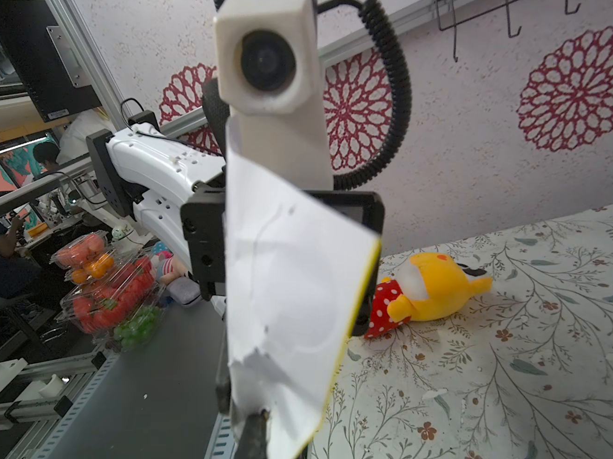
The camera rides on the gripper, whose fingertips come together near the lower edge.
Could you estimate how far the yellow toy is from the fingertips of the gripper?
39.3 cm

